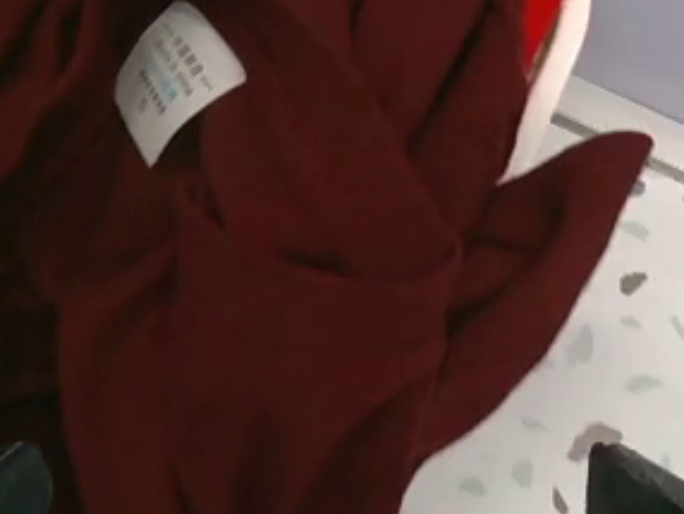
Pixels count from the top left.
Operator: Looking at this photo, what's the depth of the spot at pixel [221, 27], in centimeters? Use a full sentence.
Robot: In this image, the depth of the spot at pixel [221, 27] is roughly 22.2 cm.
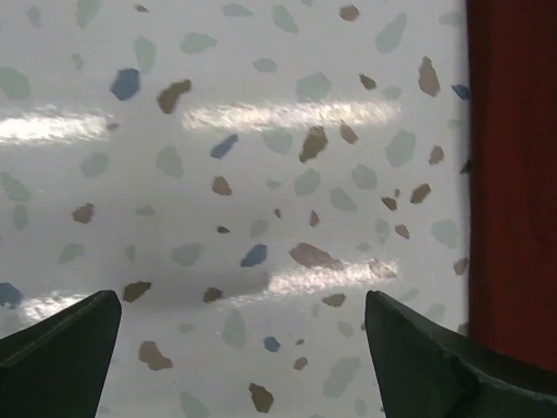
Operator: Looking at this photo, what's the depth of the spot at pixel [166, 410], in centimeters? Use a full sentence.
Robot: In this image, the depth of the spot at pixel [166, 410] is roughly 21.4 cm.
